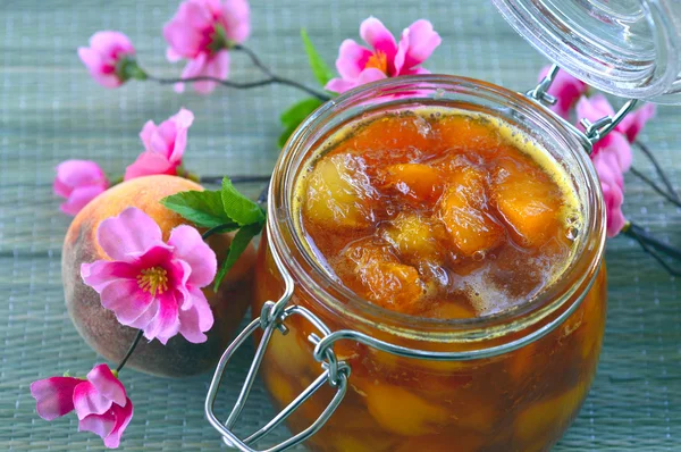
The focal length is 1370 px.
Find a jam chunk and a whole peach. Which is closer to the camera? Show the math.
Jam chunk: pixel (469, 212), depth ~ 39.5 cm
Whole peach: pixel (104, 318), depth ~ 43.6 cm
Comparison: 39.5 < 43.6
Closer to the camera: jam chunk
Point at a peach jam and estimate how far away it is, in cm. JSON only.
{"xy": [437, 212], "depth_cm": 39.9}
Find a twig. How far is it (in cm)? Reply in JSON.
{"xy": [244, 83], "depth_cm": 55.2}
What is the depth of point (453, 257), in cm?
39.2
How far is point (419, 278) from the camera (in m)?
0.384
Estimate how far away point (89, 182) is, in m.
0.493
